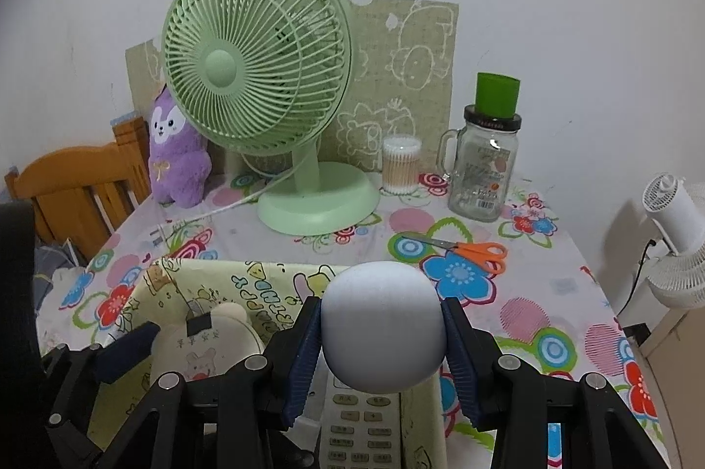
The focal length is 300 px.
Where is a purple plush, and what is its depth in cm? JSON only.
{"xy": [176, 154], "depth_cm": 37.6}
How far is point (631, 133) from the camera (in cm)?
43.3
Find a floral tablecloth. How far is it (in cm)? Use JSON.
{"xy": [546, 325], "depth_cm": 25.4}
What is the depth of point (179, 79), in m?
0.23
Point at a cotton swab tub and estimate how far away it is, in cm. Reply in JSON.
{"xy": [400, 163], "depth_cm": 41.0}
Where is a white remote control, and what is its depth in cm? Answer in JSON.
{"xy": [360, 442], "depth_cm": 13.2}
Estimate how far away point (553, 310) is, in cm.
26.7
